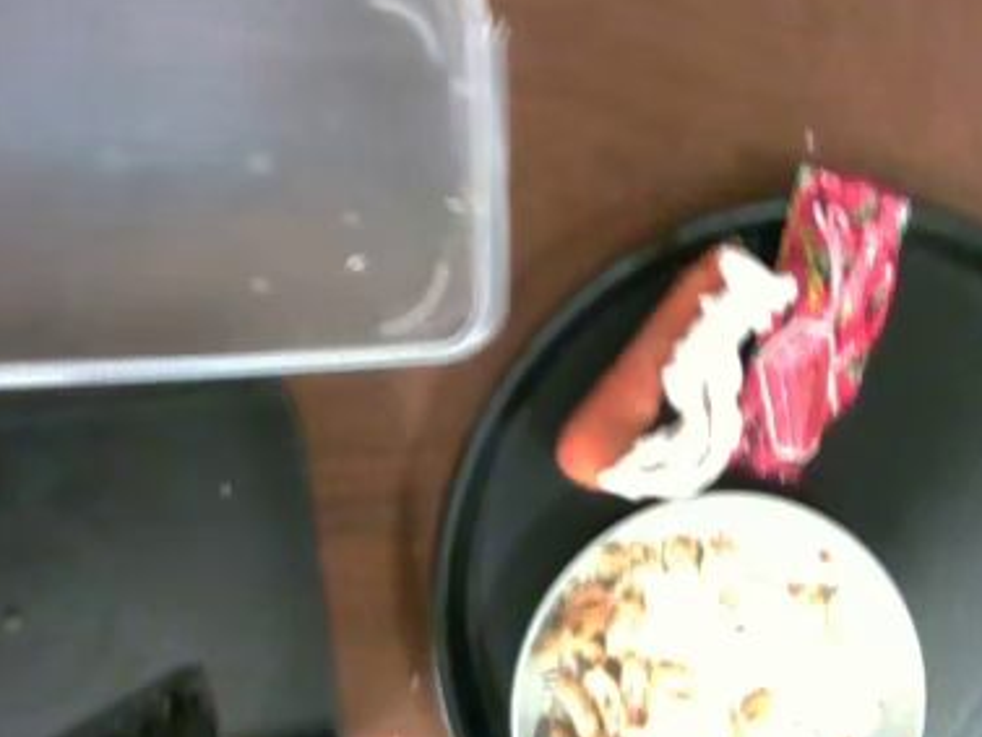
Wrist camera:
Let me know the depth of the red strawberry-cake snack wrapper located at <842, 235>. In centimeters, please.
I'd say 37.5 centimeters.

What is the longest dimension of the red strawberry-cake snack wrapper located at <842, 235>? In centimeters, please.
Approximately 13.9 centimeters.

